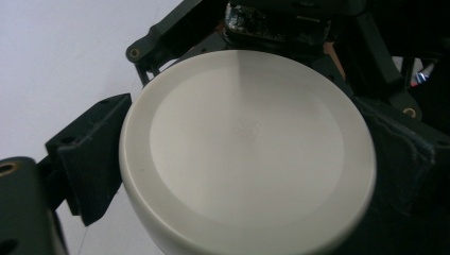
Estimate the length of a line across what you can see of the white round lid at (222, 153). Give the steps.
Real span ≈ 7.9 cm
Endpoints: (120, 153), (374, 153)
Span in the image = 374 − 120 = 254 px
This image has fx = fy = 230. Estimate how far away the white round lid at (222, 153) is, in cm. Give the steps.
Depth = focal length × real span / span in the image = 230 × 7.9 / 254 = 7.2 cm
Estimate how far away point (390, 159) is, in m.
0.073
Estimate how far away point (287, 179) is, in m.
0.068
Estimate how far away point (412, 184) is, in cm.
6.6
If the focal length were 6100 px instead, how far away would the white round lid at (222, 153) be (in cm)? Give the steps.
Depth = focal length × real span / span in the image = 6100 × 7.9 / 254 = 189.7 cm
